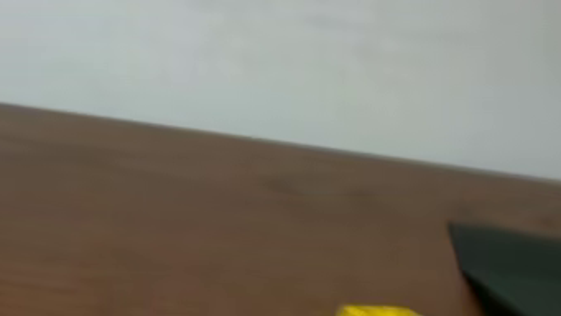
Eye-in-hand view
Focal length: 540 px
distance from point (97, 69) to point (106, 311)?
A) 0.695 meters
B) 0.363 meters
B)
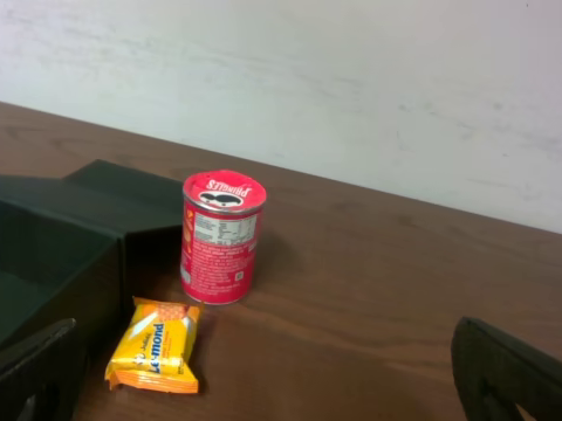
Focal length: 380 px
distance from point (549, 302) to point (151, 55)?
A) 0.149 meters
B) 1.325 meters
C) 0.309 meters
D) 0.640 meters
D)
